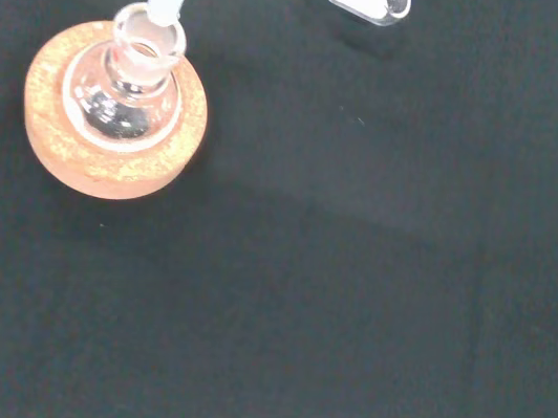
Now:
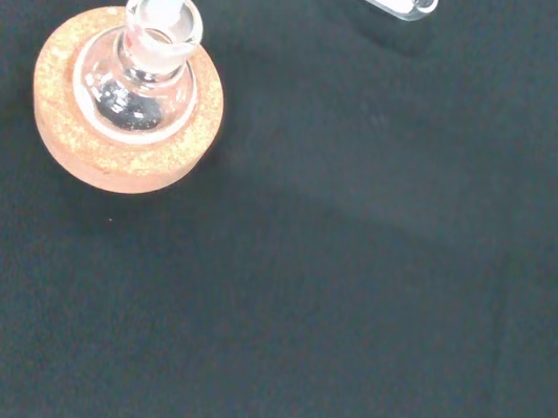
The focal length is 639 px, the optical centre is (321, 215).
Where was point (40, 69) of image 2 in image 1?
[30, 83]
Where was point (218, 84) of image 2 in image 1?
[202, 92]
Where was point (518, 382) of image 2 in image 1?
[497, 369]
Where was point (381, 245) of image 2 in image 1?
[362, 242]
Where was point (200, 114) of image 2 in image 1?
[185, 122]
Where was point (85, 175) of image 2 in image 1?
[76, 183]
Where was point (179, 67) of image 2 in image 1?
[164, 78]
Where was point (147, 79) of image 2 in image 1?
[133, 90]
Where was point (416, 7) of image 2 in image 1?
[390, 13]
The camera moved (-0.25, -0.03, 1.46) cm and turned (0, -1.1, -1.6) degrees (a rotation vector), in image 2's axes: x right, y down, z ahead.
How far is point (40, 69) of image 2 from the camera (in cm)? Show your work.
Same point in image 1: (30, 83)
Lens distortion: small
With the camera's turn undone = (30, 83) rotated by (0, 1.1, 1.6) degrees = (48, 76)
Disparity in x = 48 − 40 = 8 px, too small to triangulate
Depth ≈ 26.9 cm
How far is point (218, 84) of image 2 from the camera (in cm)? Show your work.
Same point in image 1: (202, 92)
Lens distortion: small
With the camera's turn undone = (202, 92) rotated by (0, 1.1, 1.6) degrees = (218, 89)
Disparity in y = 89 − 84 = 5 px, too small to triangulate
Depth ≈ 29.9 cm
